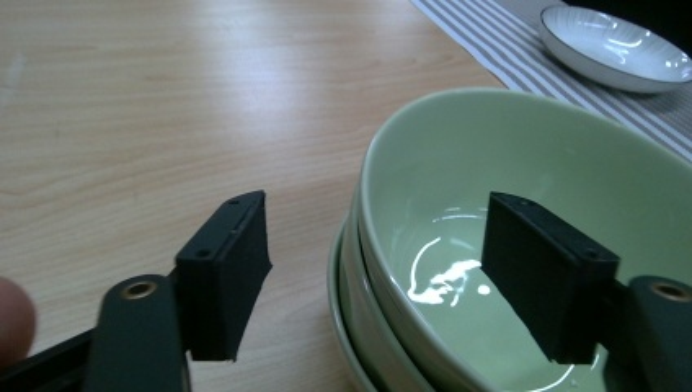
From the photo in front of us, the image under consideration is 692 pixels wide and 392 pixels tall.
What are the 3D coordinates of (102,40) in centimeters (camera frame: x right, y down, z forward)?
(-21.3, -13.6, 30.7)

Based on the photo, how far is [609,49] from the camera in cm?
46.6

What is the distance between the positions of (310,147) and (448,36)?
27.1cm

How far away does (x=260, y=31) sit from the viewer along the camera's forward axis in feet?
1.181

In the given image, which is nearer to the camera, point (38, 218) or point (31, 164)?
point (38, 218)

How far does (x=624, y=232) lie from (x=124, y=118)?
310 mm

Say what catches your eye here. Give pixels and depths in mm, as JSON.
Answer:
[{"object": "white plate", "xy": [612, 44], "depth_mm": 470}]

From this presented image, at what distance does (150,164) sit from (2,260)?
0.284 ft

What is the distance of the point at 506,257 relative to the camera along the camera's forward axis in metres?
0.093

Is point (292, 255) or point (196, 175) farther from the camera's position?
point (196, 175)

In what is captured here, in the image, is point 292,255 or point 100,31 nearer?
point 292,255

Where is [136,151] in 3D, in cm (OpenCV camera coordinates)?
(-13.8, -3.0, 23.1)

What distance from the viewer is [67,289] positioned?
0.557 ft

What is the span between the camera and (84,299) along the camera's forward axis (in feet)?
0.552

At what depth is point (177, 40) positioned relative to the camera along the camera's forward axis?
325mm

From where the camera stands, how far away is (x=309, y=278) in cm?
19.4

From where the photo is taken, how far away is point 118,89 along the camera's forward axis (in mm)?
268

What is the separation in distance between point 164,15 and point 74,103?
0.498 feet
